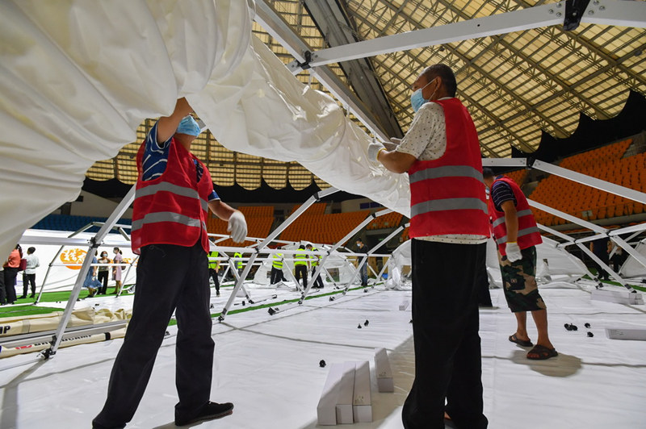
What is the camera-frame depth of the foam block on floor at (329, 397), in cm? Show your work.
Edges: (333, 364), (325, 425)
Actual size across the line of sight ~ 29.7 cm
Apparent size = sqrt((333 - 325)**2 + (425 - 364)**2) = 62 px
Focal length ~ 320 px
Depth = focal length * actual size / apparent size = 320 * 29.7 / 62 = 153.3 cm
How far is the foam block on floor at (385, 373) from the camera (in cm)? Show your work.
Edges: (380, 348), (386, 392)
Actual size across the line of sight ~ 26.7 cm
Apparent size = sqrt((386 - 380)**2 + (392 - 348)**2) = 44 px
Depth = focal length * actual size / apparent size = 320 * 26.7 / 44 = 194.2 cm
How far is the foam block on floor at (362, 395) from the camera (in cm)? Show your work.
Edges: (360, 362), (363, 422)
Actual size across the line of sight ~ 29.7 cm
Apparent size = sqrt((363 - 360)**2 + (422 - 362)**2) = 60 px
Depth = focal length * actual size / apparent size = 320 * 29.7 / 60 = 158.4 cm
